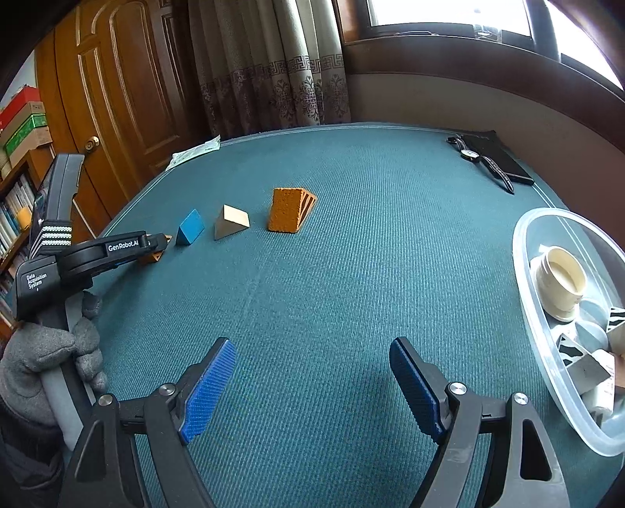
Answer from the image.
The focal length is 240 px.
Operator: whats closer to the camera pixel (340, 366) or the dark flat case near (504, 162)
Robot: Pixel (340, 366).
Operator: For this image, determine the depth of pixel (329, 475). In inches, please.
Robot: 3.5 in.
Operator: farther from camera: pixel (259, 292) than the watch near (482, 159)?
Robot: Nope.
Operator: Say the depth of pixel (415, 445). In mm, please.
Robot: 90 mm.
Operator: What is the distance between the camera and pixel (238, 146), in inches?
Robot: 17.4 in.
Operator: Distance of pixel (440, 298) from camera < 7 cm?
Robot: Nope.
